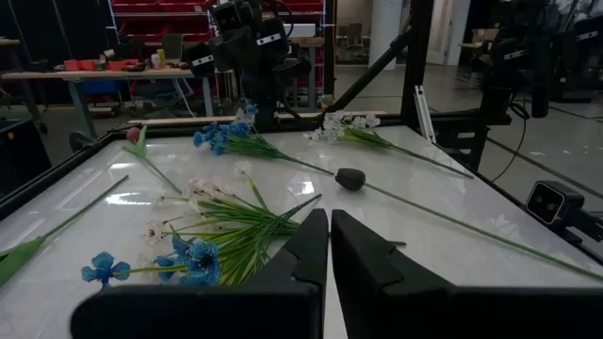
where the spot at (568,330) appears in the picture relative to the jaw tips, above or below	below
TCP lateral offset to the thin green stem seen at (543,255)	0.257 m right
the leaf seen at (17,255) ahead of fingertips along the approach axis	0.192 m
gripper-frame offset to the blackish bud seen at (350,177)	0.061 m right / 0.112 m down / 0.343 m forward
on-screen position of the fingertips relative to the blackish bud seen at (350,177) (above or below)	below
